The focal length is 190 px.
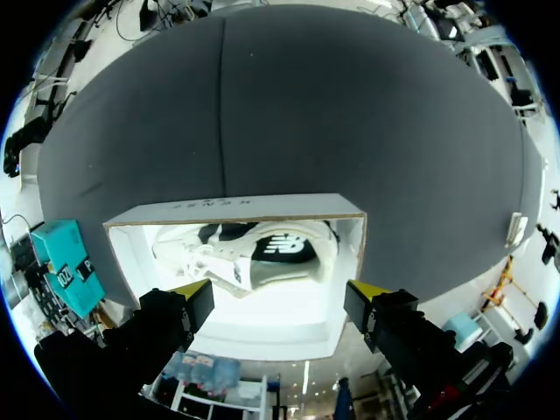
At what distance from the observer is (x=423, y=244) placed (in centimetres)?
30.1

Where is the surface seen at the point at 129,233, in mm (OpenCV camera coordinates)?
(-275, 34, 253)

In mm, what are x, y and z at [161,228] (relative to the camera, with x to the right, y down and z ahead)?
(-223, 26, 293)

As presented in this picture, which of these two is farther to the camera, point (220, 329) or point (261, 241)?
point (220, 329)

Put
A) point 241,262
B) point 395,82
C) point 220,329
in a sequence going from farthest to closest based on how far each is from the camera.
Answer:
1. point 220,329
2. point 395,82
3. point 241,262

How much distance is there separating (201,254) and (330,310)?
0.854 ft

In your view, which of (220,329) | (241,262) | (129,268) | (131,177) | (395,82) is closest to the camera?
(241,262)

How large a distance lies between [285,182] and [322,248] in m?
0.121

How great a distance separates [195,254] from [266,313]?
22.6 cm

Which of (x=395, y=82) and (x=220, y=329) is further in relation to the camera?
(x=220, y=329)

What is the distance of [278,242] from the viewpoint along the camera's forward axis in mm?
253

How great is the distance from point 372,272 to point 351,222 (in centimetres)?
17.9

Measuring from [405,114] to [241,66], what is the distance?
0.926 ft

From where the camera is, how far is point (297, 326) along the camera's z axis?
0.356m

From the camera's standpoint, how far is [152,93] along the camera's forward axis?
221 millimetres

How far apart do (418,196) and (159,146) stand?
0.472m

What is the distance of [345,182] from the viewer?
269mm

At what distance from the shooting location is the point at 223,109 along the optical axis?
23.9 cm

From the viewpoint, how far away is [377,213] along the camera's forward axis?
28.3cm

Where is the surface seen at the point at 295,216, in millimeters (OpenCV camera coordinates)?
(14, 2, 184)

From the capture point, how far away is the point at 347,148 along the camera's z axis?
25.4 centimetres

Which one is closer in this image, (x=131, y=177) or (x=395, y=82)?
(x=395, y=82)

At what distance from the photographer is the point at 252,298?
0.335m
